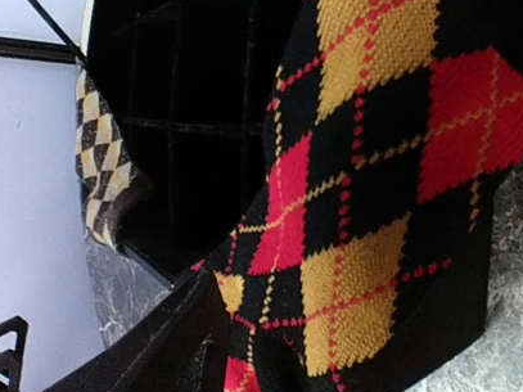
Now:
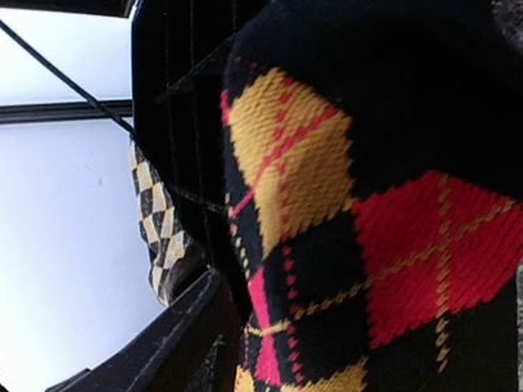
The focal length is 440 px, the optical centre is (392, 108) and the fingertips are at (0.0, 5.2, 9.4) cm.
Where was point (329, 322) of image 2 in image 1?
[387, 172]
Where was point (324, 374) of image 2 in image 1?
[371, 228]
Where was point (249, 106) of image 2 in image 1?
out of view
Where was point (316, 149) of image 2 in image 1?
[409, 15]
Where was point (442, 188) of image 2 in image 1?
[495, 63]
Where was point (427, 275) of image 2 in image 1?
[474, 135]
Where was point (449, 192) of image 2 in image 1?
[498, 68]
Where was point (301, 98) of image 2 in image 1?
out of view
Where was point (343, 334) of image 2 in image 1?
[394, 189]
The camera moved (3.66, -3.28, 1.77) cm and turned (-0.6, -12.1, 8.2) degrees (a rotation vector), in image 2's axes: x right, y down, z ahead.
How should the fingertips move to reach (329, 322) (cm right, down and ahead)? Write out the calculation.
In image 1: (387, 172)
Lens distortion: large, but it mostly cancels out here
With the camera's turn undone = (387, 172) rotated by (0.6, 12.1, -8.2) degrees = (490, 162)
Parallax in x = 490 − 329 = 161 px
Pixels from centre = 490 − 392 = 98 px
Depth = (focal length × move right − pixels from centre × move ahead) / parallax = (440 × 3.66 − 98 × 1.77) / 161 = (1610.4 − 173.46) / 161 = 1436.94 / 161 = 8.9 cm
Right of the camera ≈ -1.4 cm
Down from the camera ≈ 4.7 cm
Offset = (right, down, depth) − fingertips = (-1.4, 4.7, 8.9) − (0.0, 5.2, 9.4) = (-1.4, -0.5, -0.5) cm
Between the fingers? yes
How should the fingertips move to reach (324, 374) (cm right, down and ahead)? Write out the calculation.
In image 1: (371, 228)
Lens distortion: large, but it mostly cancels out here
With the camera's turn undone = (371, 228) rotated by (0.6, 12.1, -8.2) degrees = (482, 220)
Parallax in x = 482 − 324 = 158 px
Pixels from centre = 482 − 392 = 90 px
Depth = (focal length × move right − pixels from centre × move ahead) / parallax = (440 × 3.66 − 90 × 1.77) / 158 = (1610.4 − 159.3) / 158 = 1451.1 / 158 = 9.2 cm
Right of the camera ≈ -1.6 cm
Down from the camera ≈ 6.4 cm
Offset = (right, down, depth) − fingertips = (-1.6, 6.4, 9.2) − (0.0, 5.2, 9.4) = (-1.6, 1.2, -0.2) cm
Between the fingers? yes
